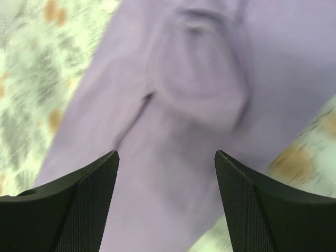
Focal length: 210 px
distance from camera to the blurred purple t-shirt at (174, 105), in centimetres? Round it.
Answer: 21
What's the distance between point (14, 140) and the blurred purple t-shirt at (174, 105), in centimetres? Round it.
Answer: 40
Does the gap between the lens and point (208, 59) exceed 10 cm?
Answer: Yes.
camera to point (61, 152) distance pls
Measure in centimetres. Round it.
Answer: 33
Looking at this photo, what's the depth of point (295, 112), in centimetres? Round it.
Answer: 15
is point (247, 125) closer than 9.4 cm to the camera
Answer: No.
